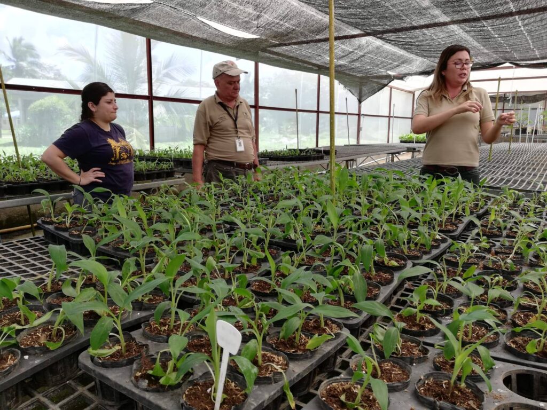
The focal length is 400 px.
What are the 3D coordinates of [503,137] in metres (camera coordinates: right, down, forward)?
(7.29, -2.14, 12.59)

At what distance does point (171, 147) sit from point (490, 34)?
15.9ft

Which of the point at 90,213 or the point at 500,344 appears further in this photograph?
the point at 90,213

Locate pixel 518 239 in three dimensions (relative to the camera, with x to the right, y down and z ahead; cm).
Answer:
(93, 13, 152)

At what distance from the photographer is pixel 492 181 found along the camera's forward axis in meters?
2.89

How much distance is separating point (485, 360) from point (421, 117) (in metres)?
1.62

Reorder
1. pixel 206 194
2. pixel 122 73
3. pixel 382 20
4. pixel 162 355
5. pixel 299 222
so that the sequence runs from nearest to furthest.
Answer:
pixel 162 355, pixel 299 222, pixel 206 194, pixel 382 20, pixel 122 73

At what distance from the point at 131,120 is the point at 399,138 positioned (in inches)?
398

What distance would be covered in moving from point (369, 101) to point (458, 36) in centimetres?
1018

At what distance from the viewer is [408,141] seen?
12.4 meters

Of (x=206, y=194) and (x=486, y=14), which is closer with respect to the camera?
(x=206, y=194)

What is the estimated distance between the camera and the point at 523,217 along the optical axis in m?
1.74

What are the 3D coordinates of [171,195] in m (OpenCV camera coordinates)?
(-0.61, -0.06, 2.37)

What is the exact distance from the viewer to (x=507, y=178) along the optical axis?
309 cm

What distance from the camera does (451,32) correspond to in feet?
10.7

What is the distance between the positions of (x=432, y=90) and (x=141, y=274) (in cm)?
183

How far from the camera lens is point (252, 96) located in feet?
26.5

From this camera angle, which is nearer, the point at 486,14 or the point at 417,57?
the point at 486,14

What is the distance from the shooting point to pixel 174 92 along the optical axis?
6.42 metres

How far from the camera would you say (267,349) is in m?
0.81

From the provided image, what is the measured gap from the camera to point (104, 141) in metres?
2.29

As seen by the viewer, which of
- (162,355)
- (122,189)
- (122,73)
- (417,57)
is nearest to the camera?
(162,355)

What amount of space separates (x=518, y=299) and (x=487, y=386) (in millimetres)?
408
